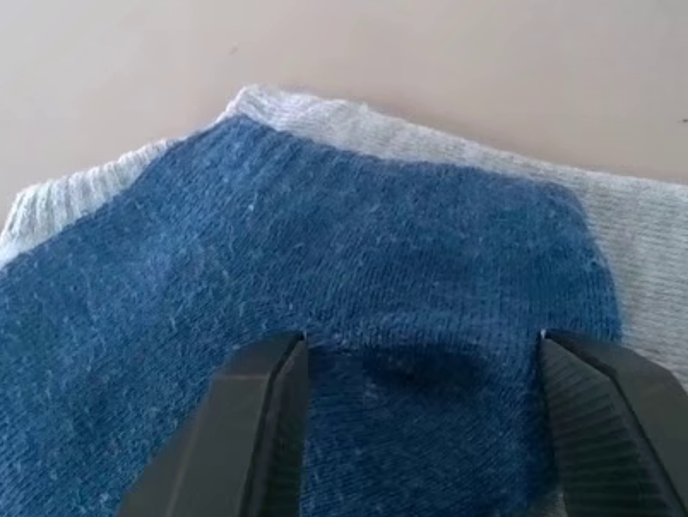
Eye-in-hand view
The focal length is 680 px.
Query: Quick one: depth of the spot at <545, 202>? Use centimeters. Roughly is fine. Say it as you would aloud.
Result: twelve centimetres
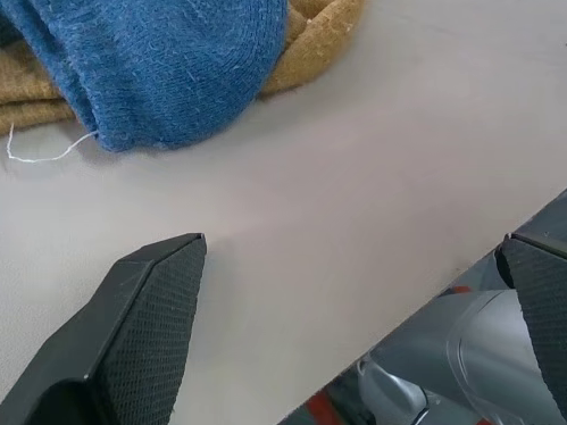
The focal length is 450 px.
Query: Quick one: depth of the spot at <290, 236>? Use centimeters. Roughly is fine. Say it as you would aloud.
Result: eleven centimetres
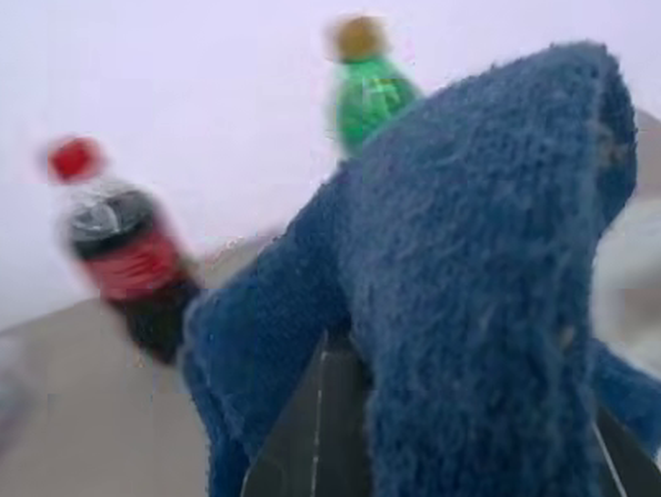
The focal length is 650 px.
Query: Quick one: depth of the spot at <350, 404>? Use centimeters. Roughly is fine. Say it as you would aloud.
Result: seven centimetres
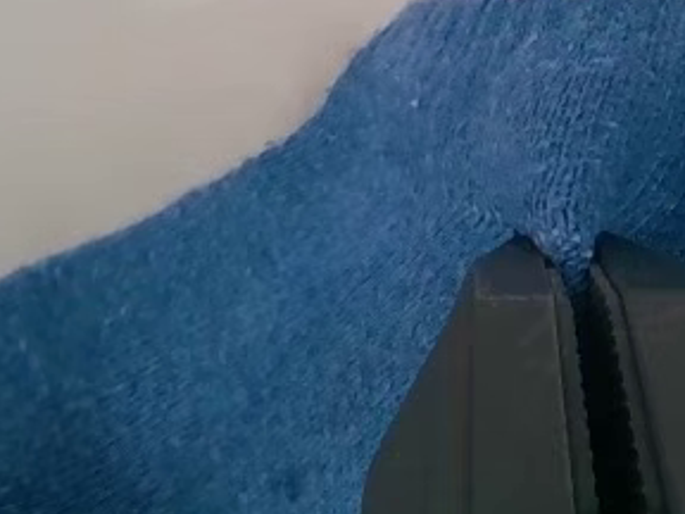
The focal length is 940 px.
Query: Quick one: depth of the blue sock seen at <429, 220>? Use centimeters. Roughly is fine. Say it as you would aloud.
Result: eleven centimetres
